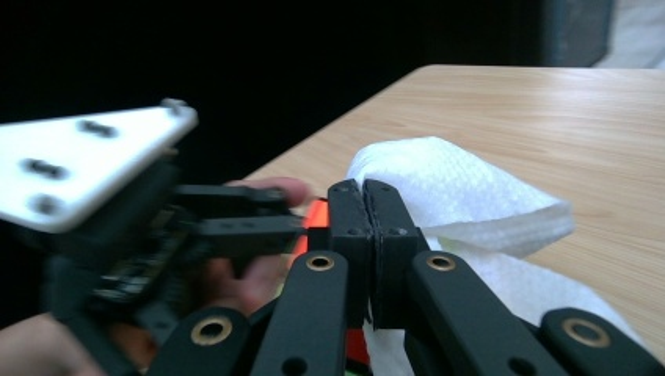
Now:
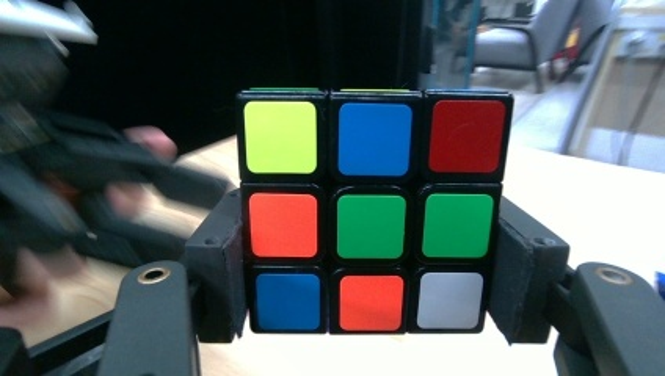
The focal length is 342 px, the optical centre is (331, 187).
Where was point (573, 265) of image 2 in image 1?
out of view
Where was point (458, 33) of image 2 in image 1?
out of view
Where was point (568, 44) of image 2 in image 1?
out of view
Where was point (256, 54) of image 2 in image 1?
[352, 19]
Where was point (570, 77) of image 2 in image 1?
out of view
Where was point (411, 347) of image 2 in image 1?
hidden
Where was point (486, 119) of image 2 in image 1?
moved
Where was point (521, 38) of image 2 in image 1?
out of view
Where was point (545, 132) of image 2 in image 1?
out of view
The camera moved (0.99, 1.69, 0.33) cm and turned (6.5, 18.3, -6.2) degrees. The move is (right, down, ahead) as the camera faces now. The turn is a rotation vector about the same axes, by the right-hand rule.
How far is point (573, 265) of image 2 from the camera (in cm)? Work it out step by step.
In image 1: out of view, so can't triangulate
Depth by eye ~ 26.1 cm
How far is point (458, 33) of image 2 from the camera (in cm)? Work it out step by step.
In image 1: out of view, so can't triangulate
Depth by eye ~ 172.4 cm
